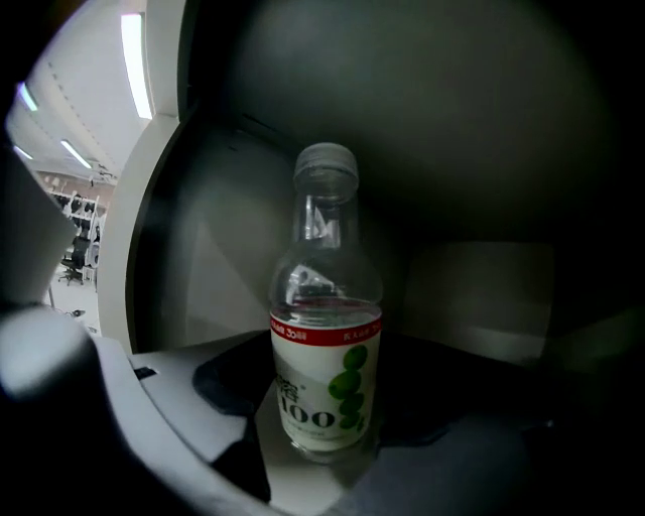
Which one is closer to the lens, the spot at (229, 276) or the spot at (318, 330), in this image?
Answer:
spot at (318, 330)
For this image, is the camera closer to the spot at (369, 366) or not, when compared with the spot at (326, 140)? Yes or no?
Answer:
Yes.
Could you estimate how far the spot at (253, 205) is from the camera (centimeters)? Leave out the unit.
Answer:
10.8
